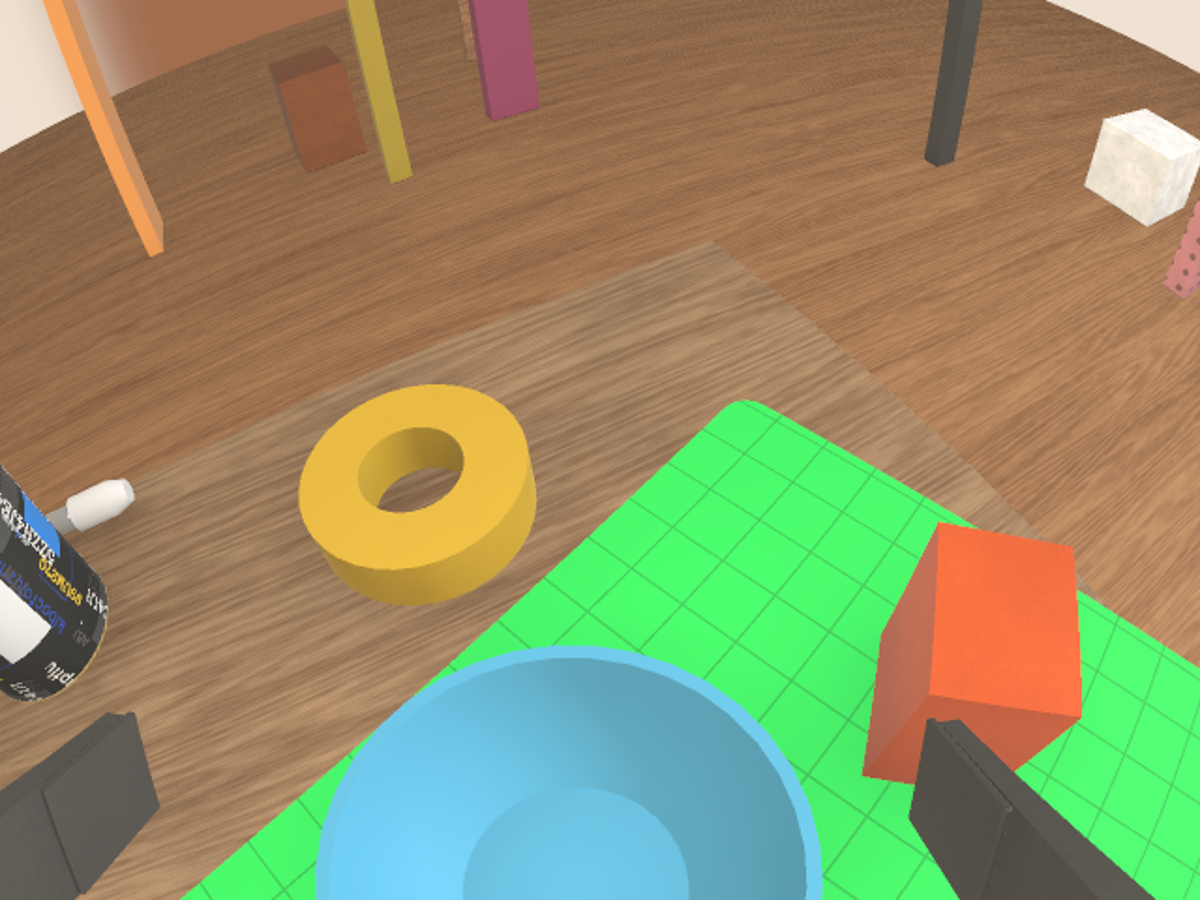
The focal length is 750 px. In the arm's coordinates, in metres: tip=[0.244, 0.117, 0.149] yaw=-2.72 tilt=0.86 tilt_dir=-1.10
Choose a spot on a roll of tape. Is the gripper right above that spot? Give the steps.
Roll of tape: at (432, 537)
Where the gripper would land if lowered straight down: (573, 884)
Offset right in the image ≈ -0.036 m
Offset up in the image ≈ 0.088 m
Image right, in the arm's axes = (cos(yaw), sin(yaw)) = (cos(-2.72), sin(-2.72)) = (-0.912, -0.409)
Image up, in the arm's axes = (-sin(yaw), cos(yaw)) = (0.409, -0.912)
Move = offset right × image right + offset up × image up = -0.036 × (-0.912, -0.409) + 0.088 × (0.409, -0.912) = (0.069, -0.066) m
New position = tip + move = (0.244, 0.117) + (0.069, -0.066) = (0.313, 0.051) m
Length of the move = √(0.069² + (-0.066)²) = 0.095 m
Lined up (within 0.02 m)? 0.095 ≥ 0.02, so no
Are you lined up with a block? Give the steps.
Block: at (977, 651)
Where the gripper would land if lowered straight down: (573, 884)
Offset right in the image ≈ 0.081 m
Offset up in the image ≈ 0.028 m
Image right, in the arm's axes = (cos(yaw), sin(yaw)) = (cos(-2.72), sin(-2.72)) = (-0.912, -0.409)
Image up, in the arm's axes = (-sin(yaw), cos(yaw)) = (0.409, -0.912)
Move = offset right × image right + offset up × image up = 0.081 × (-0.912, -0.409) + 0.028 × (0.409, -0.912) = (-0.062, -0.059) m
New position = tip + move = (0.244, 0.117) + (-0.062, -0.059) = (0.182, 0.058) m
Length of the move = √((-0.062)² + (-0.059)²) = 0.086 m
Lined up (within 0.02 m)? 0.086 ≥ 0.02, so no
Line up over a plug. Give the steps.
Plug: at (92, 507)
Where the gripper would land if lowered straight down: (573, 884)
Offset right in the image ≈ -0.168 m
Offset up in the image ≈ 0.109 m
Image right, in the arm's axes = (cos(yaw), sin(yaw)) = (cos(-2.72), sin(-2.72)) = (-0.912, -0.409)
Image up, in the arm's axes = (-sin(yaw), cos(yaw)) = (0.409, -0.912)
Move = offset right × image right + offset up × image up = -0.168 × (-0.912, -0.409) + 0.109 × (0.409, -0.912) = (0.198, -0.031) m
New position = tip + move = (0.244, 0.117) + (0.198, -0.031) = (0.442, 0.086) m
Length of the move = √(0.198² + (-0.031)²) = 0.200 m
Lined up to begin with (within 0.02 m)? 0.200 ≥ 0.02, so no
